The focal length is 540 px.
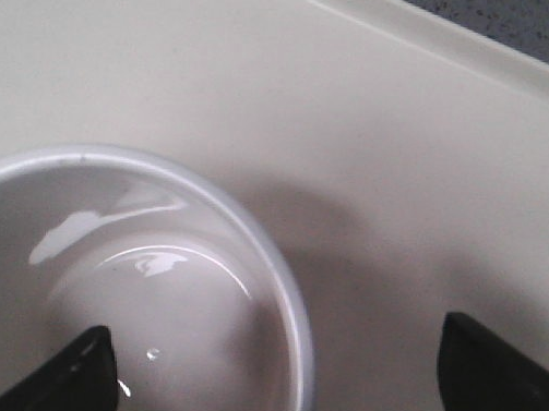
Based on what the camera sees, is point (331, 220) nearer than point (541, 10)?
Yes

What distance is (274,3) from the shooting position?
0.214 metres

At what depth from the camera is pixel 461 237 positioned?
0.647 ft

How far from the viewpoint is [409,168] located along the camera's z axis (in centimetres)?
20.2

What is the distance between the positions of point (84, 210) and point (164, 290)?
0.054 m

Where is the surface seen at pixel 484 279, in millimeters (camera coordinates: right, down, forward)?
(75, 27, 194)

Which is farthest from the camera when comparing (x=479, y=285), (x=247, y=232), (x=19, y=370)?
(x=479, y=285)

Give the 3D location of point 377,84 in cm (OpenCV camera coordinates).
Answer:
(4.0, -4.7, 20.8)

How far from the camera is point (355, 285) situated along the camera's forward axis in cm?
19.3

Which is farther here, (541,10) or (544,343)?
(541,10)

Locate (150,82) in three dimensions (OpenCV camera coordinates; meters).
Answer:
(-0.048, -0.047, 0.207)

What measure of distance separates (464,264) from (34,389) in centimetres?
15.3

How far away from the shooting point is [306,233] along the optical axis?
197 millimetres

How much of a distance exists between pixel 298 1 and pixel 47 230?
131 mm

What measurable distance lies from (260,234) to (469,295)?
112 mm

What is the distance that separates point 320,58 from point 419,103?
0.138 feet

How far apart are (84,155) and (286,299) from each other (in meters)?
0.053

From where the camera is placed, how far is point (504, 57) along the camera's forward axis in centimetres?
20.4

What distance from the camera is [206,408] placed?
18.4 cm

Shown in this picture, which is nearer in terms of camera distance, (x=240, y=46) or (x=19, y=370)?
(x=19, y=370)

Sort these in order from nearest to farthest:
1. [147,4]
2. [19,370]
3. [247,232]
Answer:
[247,232] < [19,370] < [147,4]

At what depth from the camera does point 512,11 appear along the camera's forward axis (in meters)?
0.218

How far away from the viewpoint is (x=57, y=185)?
12.7 cm
